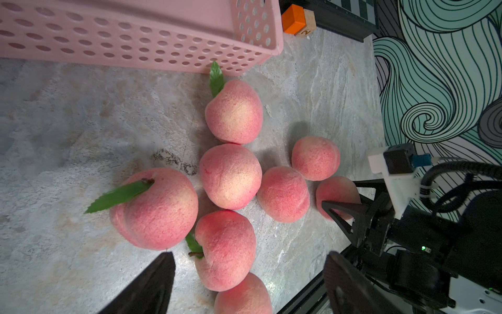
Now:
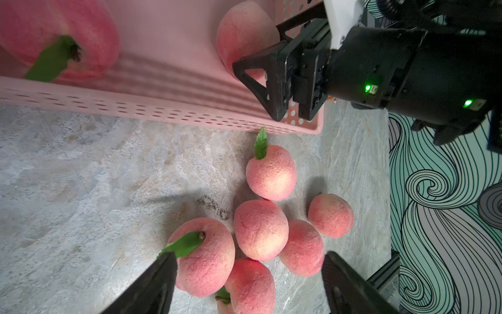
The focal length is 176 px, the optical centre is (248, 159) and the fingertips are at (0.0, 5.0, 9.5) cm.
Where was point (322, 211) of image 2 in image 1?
[303, 153]
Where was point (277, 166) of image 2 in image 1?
[233, 97]
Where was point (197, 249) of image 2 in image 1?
[141, 195]
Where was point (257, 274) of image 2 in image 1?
[229, 221]
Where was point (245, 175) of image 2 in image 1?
[206, 121]
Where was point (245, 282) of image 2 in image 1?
[215, 230]
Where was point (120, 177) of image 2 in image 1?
[44, 134]
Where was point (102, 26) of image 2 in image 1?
out of view
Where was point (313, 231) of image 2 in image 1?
[293, 173]
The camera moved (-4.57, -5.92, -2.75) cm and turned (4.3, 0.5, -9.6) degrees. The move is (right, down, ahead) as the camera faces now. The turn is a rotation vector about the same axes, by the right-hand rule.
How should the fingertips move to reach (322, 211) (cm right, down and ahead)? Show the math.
In image 1: (303, 153)
Lens distortion: small, but non-square pixels can throw off triangulation
Estimated depth ≈ 31.5 cm
Right of the camera ≈ 13.3 cm
Down from the camera ≈ 8.8 cm
Offset = (right, down, depth) - fingertips = (13.3, 8.8, 31.5) - (0.0, 5.0, 9.5) = (13.3, 3.8, 22.0) cm
Between the fingers? no
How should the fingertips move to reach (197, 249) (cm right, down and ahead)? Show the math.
In image 1: (141, 195)
Lens distortion: small
Without the rotation = (141, 195) rotated by (-4.3, -0.5, 9.6) degrees = (132, 190)
Disparity in x = 132 - 197 = -65 px
Pixels from centre = 132 - 248 = -116 px
Depth = (focal length · move right - pixels from centre · move ahead) / disparity = (176 · (-4.57) - (-116) · (-2.75)) / (-65) = (-804.32 - 319) / (-65) = -1123.32 / (-65) = 17.3 cm
Right of the camera ≈ -4.9 cm
Down from the camera ≈ 8.2 cm
Offset = (right, down, depth) - fingertips = (-4.9, 8.2, 17.3) - (0.0, 5.0, 9.5) = (-4.9, 3.2, 7.8) cm
Between the fingers? no
